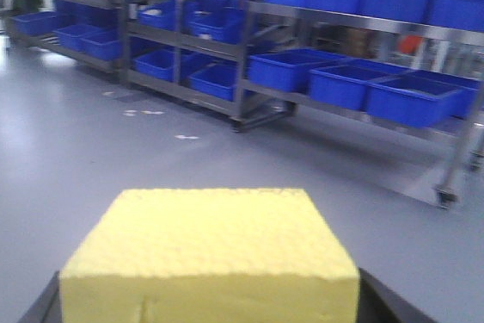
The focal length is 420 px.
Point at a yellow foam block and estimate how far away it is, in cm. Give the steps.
Pixel: (205, 296)
Opposite edges: (61, 296), (357, 296)
Span in the image = 357 − 61 = 296 px
Real span ≈ 5.6 cm
Distance = focal length × real span / span in the image = 420 × 5.6 / 296 = 7.9 cm
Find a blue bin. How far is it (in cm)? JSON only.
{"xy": [418, 102], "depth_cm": 201.9}
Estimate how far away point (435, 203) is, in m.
2.161
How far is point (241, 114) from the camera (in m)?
2.932
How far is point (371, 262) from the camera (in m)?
1.732
